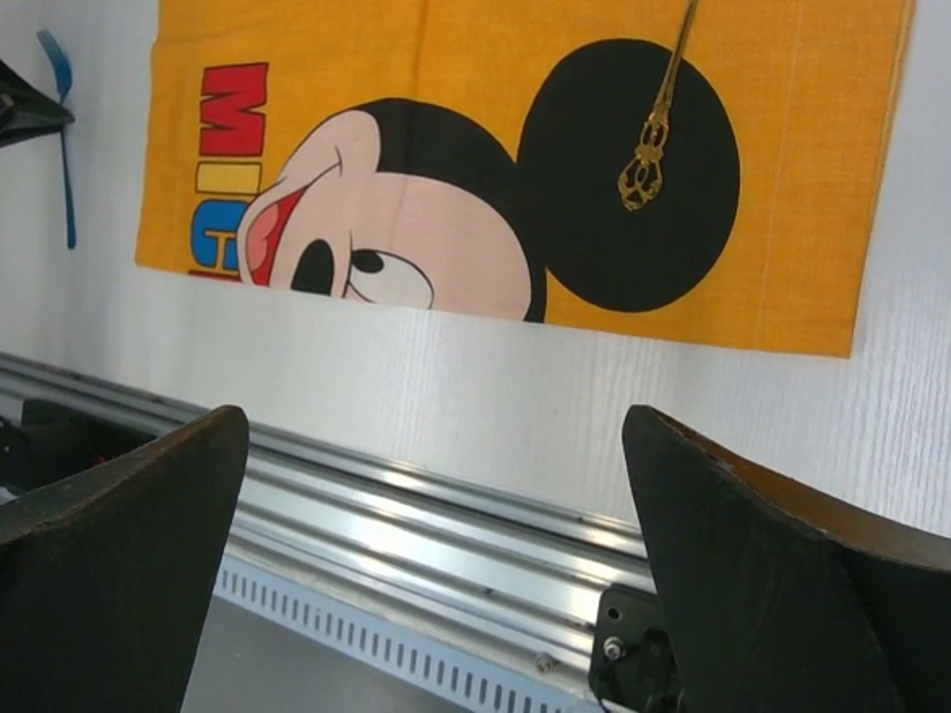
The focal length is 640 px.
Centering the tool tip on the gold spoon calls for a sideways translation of 119 mm right.
